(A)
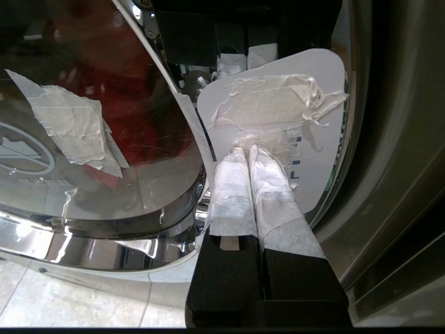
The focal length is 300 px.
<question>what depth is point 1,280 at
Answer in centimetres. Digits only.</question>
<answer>74.8</answer>
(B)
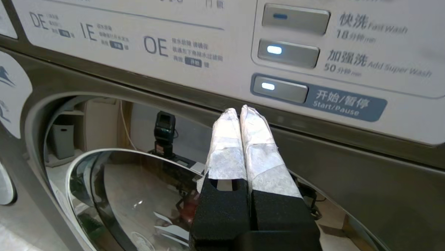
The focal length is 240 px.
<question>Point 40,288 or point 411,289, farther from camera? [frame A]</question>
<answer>point 40,288</answer>
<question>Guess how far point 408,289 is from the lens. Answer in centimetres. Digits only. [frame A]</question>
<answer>26.8</answer>
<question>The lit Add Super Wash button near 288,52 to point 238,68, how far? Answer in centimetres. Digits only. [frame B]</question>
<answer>3.0</answer>
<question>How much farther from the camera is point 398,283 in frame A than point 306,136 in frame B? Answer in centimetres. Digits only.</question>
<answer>12.4</answer>
